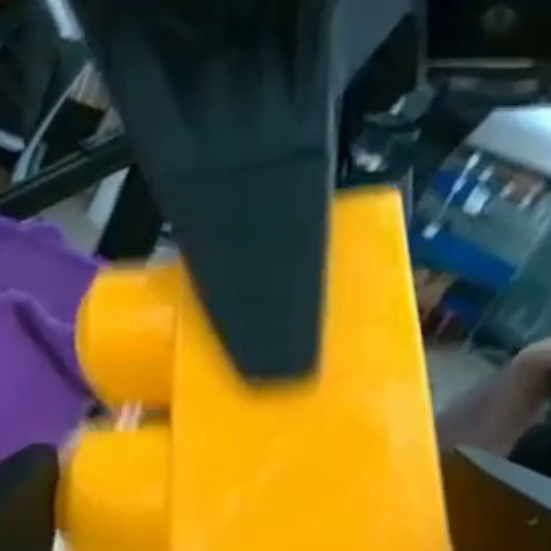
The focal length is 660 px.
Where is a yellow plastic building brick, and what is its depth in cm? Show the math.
Position in the image: (264, 499)
Edges: (77, 447), (428, 397)
Size in pixels = √((428 - 77)² + (447 - 397)²) = 355 px
True size ≈ 5.5 cm
Distance from the camera = focal length × true size / size in pixels = 660 × 5.5 / 355 = 10.2 cm
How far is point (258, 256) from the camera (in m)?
0.10
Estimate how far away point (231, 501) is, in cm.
9.6
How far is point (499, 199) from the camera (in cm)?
498.3
